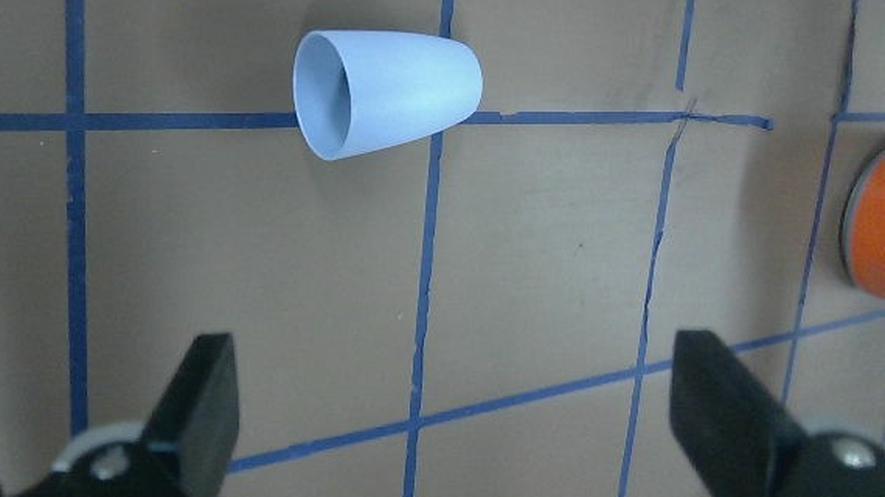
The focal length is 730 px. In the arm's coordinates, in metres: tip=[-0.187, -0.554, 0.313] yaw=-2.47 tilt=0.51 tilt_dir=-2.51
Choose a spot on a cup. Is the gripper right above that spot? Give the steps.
Cup: at (373, 90)
Where the gripper would land: (167, 130)
Error right in the picture ≈ 0.104 m
Error up in the picture ≈ 0.025 m
Picture right, in the arm's axes = (cos(yaw), sin(yaw)) = (cos(-2.47), sin(-2.47)) = (-0.783, -0.622)
Picture up, in the arm's axes = (-sin(yaw), cos(yaw)) = (0.622, -0.783)
Move = error right × picture right + error up × picture up = 0.104 × (-0.783, -0.622) + 0.025 × (0.622, -0.783) = (-0.066, -0.084) m
Goal = tip + move = (-0.187, -0.554) + (-0.066, -0.084) = (-0.253, -0.638) m
Distance to move = √((-0.066)² + (-0.084)²) = 0.107 m
Lined up (within 0.02 m)? 0.107 ≥ 0.02, so no
